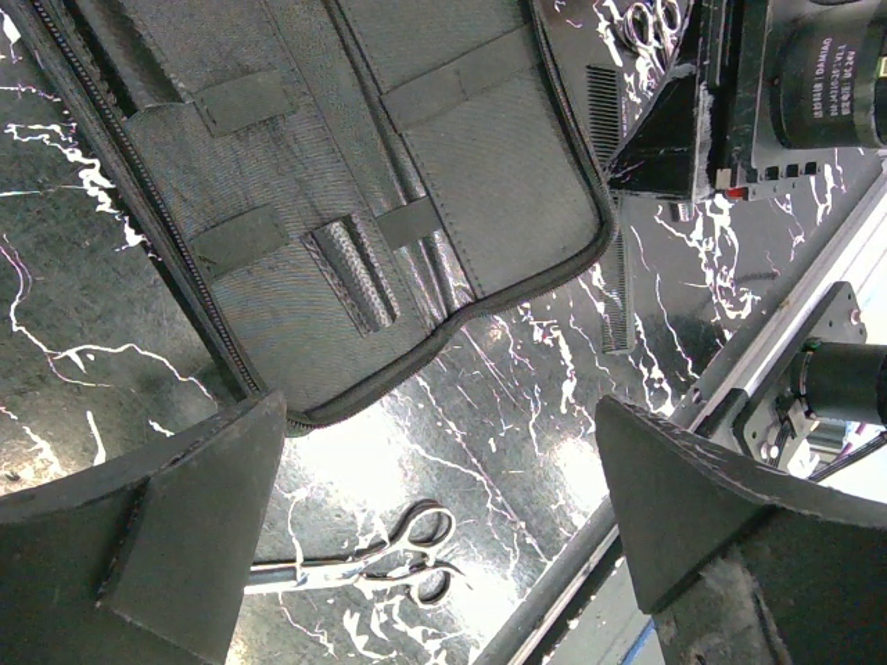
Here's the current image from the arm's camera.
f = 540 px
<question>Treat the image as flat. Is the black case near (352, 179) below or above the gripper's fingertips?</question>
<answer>above</answer>
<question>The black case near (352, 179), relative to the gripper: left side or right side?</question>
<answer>left</answer>
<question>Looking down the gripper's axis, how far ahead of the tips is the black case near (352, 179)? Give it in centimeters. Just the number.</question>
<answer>13.6</answer>
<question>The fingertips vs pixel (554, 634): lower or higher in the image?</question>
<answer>higher</answer>
